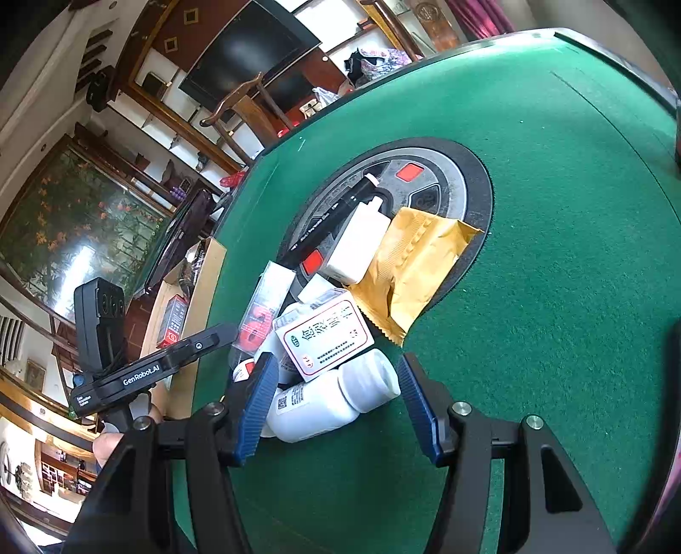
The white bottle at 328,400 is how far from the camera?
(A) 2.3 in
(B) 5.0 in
B
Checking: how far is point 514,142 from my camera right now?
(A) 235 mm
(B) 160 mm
B
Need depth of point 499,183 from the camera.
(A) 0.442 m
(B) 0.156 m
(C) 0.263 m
B
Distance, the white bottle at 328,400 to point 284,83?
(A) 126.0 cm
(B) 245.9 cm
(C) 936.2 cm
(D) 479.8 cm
B
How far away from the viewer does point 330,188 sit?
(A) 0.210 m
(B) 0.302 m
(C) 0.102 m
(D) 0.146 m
B
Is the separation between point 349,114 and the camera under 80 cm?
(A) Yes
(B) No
A
